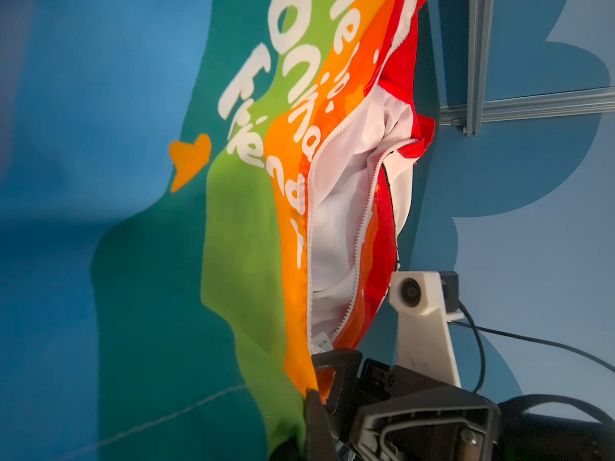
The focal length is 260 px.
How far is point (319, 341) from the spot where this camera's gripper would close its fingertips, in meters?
0.140

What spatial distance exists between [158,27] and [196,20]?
0.53 inches

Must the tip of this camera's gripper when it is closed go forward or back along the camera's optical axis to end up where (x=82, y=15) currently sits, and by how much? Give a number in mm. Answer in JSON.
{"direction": "back", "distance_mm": 33}

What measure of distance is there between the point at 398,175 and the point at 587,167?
0.521 metres

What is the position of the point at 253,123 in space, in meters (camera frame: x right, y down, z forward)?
(-0.027, -0.049, 0.133)

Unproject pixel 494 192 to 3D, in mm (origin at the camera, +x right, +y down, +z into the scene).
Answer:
(436, -81, 619)

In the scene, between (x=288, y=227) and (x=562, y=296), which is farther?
(x=562, y=296)

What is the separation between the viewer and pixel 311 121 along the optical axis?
17.4cm

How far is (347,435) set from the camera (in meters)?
0.191

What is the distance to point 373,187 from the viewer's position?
10.73 inches

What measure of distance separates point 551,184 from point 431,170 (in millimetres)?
236

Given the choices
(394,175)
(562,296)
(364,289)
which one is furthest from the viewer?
(562,296)

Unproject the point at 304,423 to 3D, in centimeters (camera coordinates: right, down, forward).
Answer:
(-0.1, 5.3, 7.3)

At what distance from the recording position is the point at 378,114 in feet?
0.846

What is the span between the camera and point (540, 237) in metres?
0.568

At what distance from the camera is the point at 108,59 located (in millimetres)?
64

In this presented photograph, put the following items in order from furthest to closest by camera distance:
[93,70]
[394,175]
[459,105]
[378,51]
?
[459,105], [394,175], [378,51], [93,70]

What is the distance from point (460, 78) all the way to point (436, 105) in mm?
62

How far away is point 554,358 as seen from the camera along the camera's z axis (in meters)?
0.528

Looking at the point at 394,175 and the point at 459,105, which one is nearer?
the point at 394,175

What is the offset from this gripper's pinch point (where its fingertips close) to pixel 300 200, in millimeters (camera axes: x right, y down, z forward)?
(-3, -75, 86)

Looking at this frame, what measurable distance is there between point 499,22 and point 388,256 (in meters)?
0.448

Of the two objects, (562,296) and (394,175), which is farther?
(562,296)

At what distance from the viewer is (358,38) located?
161mm

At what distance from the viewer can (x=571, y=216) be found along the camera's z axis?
0.550m

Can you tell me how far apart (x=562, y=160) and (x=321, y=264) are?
0.658 meters

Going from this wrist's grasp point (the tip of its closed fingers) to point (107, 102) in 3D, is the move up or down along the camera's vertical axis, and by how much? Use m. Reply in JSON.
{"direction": "up", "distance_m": 0.088}
